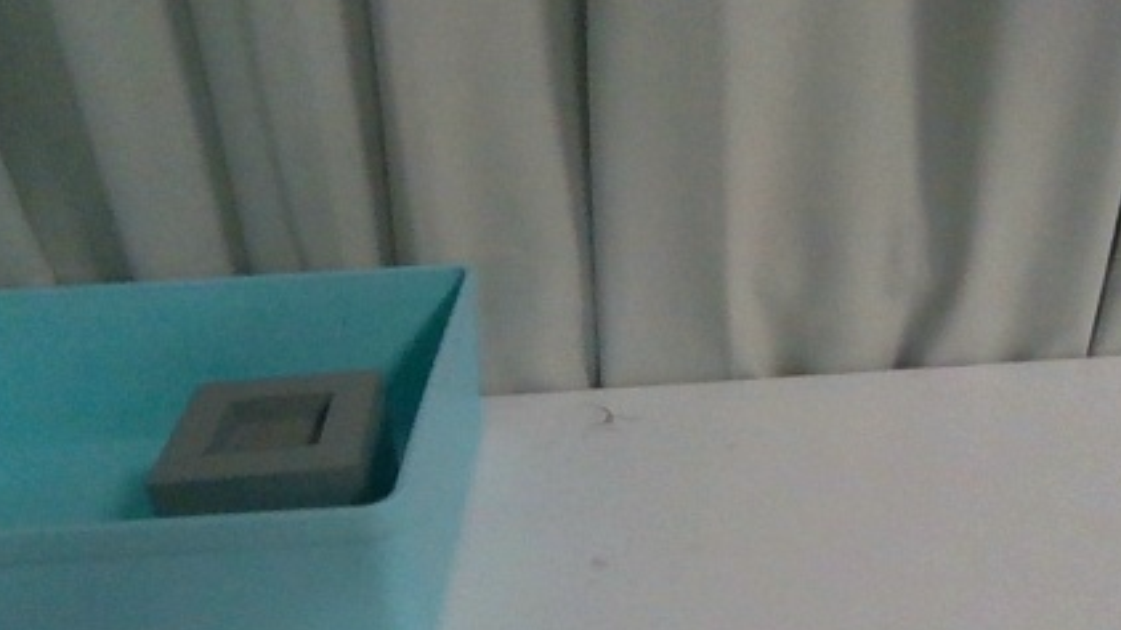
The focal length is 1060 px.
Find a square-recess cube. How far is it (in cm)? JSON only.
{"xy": [256, 442], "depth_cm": 48.0}
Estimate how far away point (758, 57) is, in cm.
56.5
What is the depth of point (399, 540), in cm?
41.3
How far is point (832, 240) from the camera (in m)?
0.642
